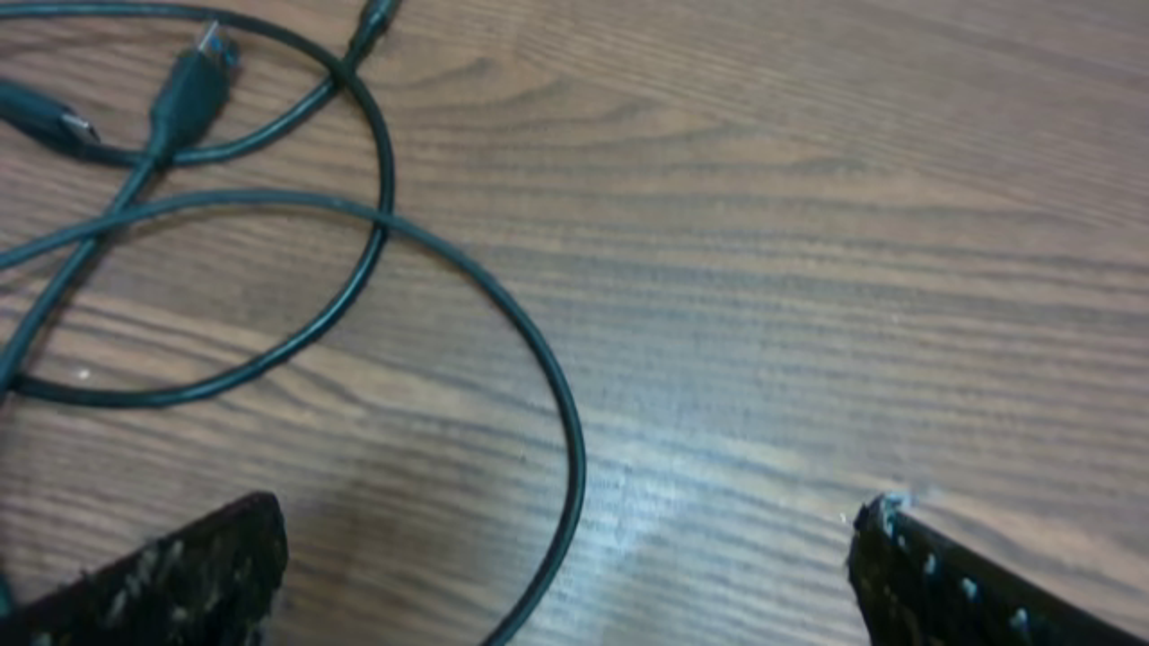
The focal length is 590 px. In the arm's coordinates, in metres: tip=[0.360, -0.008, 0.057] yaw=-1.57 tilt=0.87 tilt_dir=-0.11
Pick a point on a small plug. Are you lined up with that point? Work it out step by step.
Small plug: pixel (192, 97)
Going straight down, the gripper lands at: (539, 546)
Gap right in the picture ≈ -0.112 m
Gap up in the picture ≈ 0.126 m
Picture right, in the arm's axes = (cos(yaw), sin(yaw)) = (cos(-1.57), sin(-1.57)) = (0.001, -1.000)
Picture up, in the arm's axes = (-sin(yaw), cos(yaw)) = (1.000, 0.001)
Move = gap right * picture right + gap up * picture up = -0.112 * (0.001, -1.000) + 0.126 * (1.000, 0.001) = (0.126, 0.112) m
New position = tip + move = (0.360, -0.008) + (0.126, 0.112) = (0.486, 0.104) m
Length of the move = sqrt(0.126^2 + 0.112^2) = 0.169 m
Lined up (within 0.02 m)? 0.169 >= 0.02, so no
